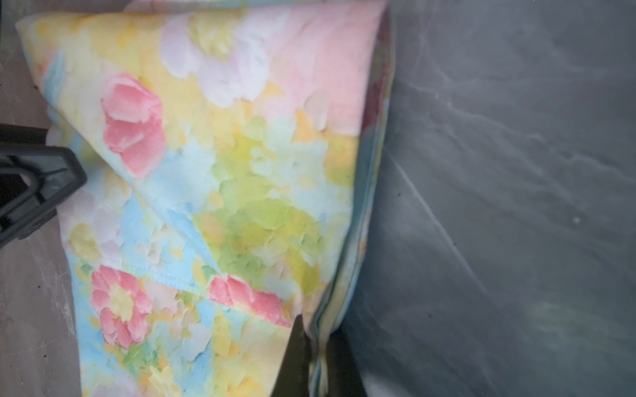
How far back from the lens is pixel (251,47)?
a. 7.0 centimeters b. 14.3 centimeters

a.

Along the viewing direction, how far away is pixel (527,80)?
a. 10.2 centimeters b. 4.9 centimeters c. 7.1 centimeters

c.

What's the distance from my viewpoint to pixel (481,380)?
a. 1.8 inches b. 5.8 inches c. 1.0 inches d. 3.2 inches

d.

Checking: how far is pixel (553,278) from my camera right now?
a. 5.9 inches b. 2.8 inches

b.

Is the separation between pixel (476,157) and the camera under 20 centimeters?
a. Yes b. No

a.

